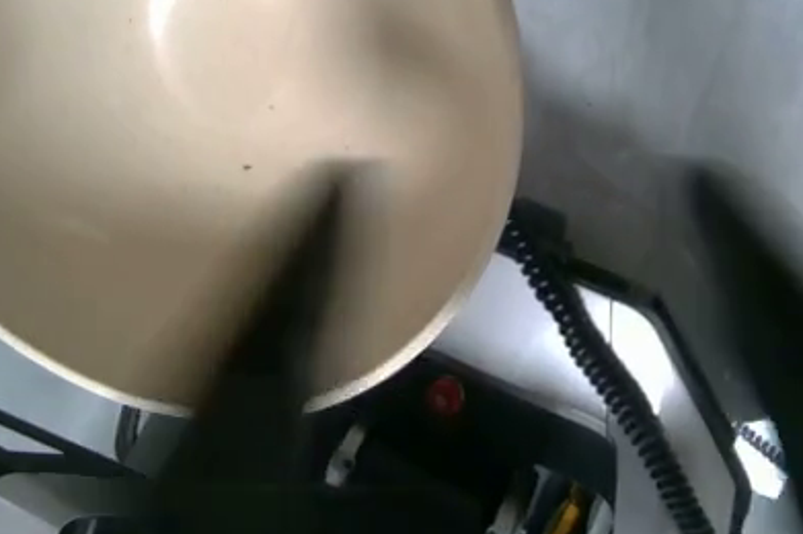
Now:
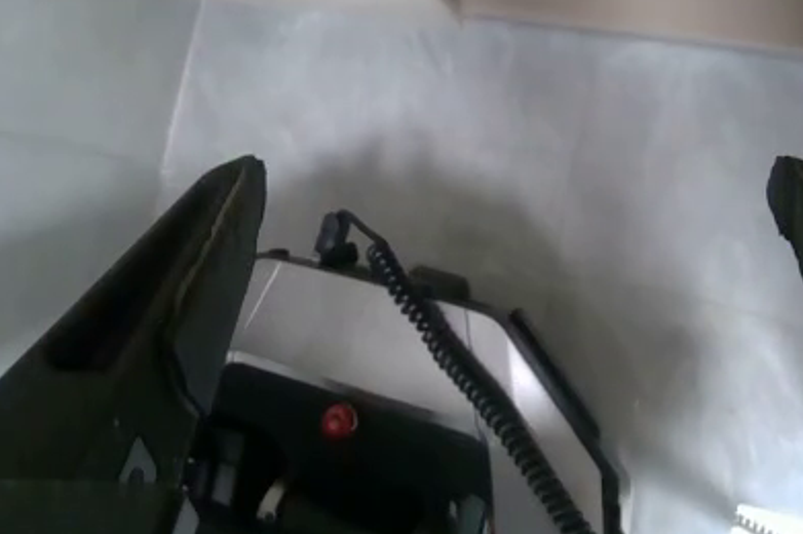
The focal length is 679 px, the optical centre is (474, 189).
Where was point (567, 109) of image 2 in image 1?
[704, 37]
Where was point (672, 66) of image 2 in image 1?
out of view
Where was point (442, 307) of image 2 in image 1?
[576, 303]
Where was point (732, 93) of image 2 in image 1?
out of view
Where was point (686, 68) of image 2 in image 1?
out of view
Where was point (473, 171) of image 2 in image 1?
[577, 94]
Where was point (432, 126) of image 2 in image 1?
[533, 32]
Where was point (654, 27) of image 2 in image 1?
out of view
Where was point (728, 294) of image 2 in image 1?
out of view
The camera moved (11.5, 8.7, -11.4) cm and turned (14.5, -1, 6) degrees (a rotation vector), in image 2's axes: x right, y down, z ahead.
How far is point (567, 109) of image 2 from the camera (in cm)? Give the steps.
Match in image 1: (704, 37)
Lens distortion: small
Corrected for the turn = (704, 37) rotated by (-14.5, 1, -6) degrees = (703, 187)
Parallax in x = 703 - 567 = 136 px
Pixels from centre = 703 - 474 = 229 px
Depth = (focal length * move right - pixels from centre * move ahead) / parallax = (679 * 11.5 - 229 * (-11.4)) / 136 = (7808.5 - (-2610.6)) / 136 = 10419.1 / 136 = 76.6 cm
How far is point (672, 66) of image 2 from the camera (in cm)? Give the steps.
Match in image 1: out of view, so can't triangulate
Depth ~ 74.0 cm
